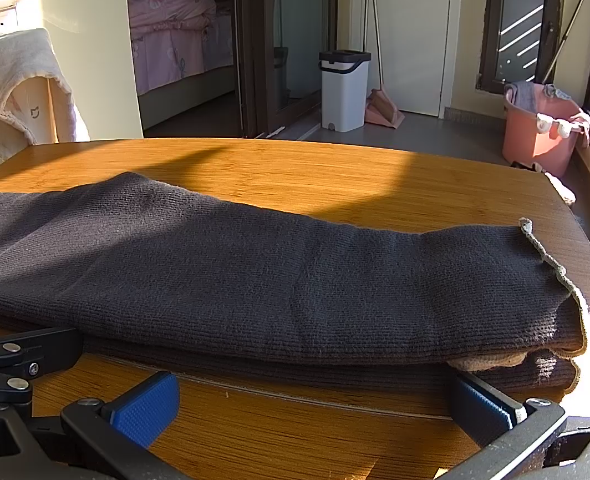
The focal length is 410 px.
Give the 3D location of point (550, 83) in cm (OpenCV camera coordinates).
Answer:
(146.6, -95.6, 196.0)

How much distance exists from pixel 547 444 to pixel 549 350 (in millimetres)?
90

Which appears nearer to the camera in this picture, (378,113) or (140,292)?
(140,292)

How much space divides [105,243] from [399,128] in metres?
2.121

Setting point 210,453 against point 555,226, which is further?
point 555,226

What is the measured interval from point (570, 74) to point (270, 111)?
1.737 m

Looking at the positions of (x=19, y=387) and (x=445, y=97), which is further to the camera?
(x=445, y=97)

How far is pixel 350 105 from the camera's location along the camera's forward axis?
2026 mm

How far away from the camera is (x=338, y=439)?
0.140 meters

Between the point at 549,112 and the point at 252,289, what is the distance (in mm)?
2136

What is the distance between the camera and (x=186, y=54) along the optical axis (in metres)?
2.012

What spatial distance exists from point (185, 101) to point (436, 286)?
2.236 meters

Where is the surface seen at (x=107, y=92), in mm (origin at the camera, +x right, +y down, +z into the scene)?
(-447, -358, 874)

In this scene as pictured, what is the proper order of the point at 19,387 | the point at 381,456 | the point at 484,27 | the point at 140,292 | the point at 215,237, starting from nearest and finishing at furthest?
the point at 19,387, the point at 381,456, the point at 140,292, the point at 215,237, the point at 484,27

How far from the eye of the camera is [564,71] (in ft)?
6.196

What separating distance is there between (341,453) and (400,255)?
0.347 feet

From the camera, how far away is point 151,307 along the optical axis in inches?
7.02

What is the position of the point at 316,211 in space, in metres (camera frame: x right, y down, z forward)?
(0.014, -0.020, 0.281)

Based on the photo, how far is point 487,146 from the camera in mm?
1943

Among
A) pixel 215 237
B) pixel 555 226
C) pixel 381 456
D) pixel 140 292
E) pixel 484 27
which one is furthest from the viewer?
pixel 484 27

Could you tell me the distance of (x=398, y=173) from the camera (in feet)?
1.089

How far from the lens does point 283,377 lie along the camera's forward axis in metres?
0.165

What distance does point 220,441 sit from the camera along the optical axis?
14.0cm
